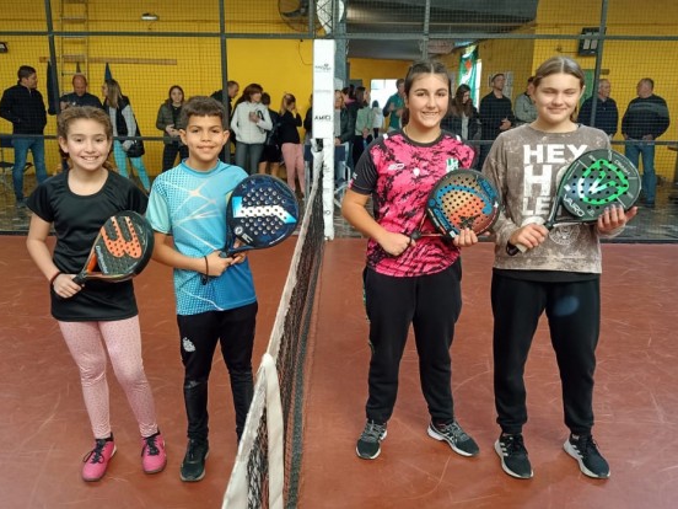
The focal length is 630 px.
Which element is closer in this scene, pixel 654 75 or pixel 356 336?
pixel 356 336

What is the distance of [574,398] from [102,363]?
6.64ft

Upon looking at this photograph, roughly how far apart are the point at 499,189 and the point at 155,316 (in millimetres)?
2998

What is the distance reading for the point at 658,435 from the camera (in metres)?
3.15

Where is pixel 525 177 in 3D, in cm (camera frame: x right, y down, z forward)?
(73, -30, 249)

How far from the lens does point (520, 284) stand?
2.59 m

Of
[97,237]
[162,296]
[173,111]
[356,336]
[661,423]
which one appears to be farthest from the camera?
[173,111]

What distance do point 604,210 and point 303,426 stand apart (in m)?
1.78

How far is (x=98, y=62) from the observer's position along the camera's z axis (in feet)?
36.6

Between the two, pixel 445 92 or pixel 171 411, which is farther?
pixel 171 411

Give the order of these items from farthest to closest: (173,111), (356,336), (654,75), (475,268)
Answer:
(654,75) → (173,111) → (475,268) → (356,336)

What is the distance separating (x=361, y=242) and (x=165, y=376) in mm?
3706

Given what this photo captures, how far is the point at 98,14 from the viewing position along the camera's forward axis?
37.3ft

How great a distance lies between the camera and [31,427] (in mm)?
3145

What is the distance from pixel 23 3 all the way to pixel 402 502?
11736 mm

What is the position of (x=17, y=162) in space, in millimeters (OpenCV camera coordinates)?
(-4307, -1227, 8331)

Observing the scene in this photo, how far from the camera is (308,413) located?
332 cm

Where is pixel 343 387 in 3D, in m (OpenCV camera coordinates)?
(0.02, 0.76, 3.59)

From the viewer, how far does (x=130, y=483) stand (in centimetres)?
272

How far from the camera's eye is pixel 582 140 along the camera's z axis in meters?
2.47

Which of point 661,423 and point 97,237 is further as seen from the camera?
point 661,423

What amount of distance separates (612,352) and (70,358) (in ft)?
11.4

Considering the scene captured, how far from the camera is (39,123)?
8.41m
